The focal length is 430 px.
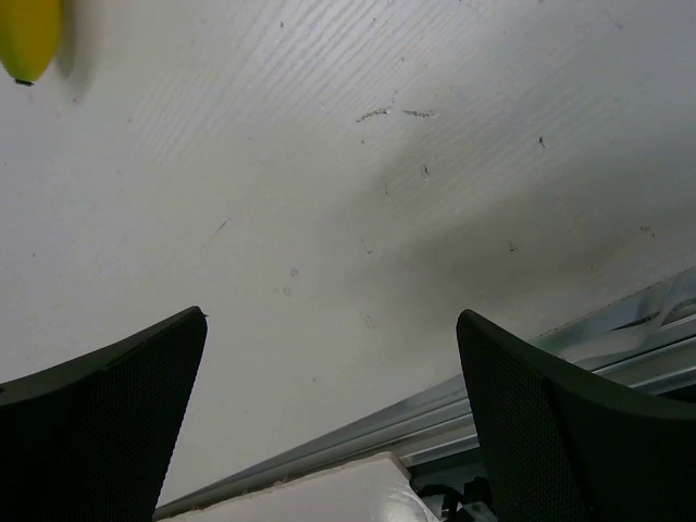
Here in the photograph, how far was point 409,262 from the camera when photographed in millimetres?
223

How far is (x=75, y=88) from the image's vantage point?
24.9 centimetres

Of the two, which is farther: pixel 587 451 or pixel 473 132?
pixel 473 132

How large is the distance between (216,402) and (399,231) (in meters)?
0.21

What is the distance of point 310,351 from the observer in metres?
0.28

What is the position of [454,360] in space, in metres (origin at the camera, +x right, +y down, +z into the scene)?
(0.060, 0.052, 0.240)

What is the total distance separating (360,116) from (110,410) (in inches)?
6.25

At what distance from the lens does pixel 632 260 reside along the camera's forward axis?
18.5cm

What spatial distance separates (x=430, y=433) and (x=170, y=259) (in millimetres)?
204

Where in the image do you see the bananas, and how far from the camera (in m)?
(27,38), 0.217 m

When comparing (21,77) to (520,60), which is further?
(21,77)

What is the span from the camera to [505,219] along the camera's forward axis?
0.20m

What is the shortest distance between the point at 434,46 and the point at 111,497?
18.7 cm

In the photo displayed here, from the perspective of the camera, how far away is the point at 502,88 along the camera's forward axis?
17.4 cm

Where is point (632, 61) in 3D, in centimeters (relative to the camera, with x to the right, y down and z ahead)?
(10.5, -7.6, 15.6)

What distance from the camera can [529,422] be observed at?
0.09 metres

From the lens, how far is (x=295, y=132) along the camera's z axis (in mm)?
214

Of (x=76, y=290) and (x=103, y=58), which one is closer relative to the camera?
(x=103, y=58)
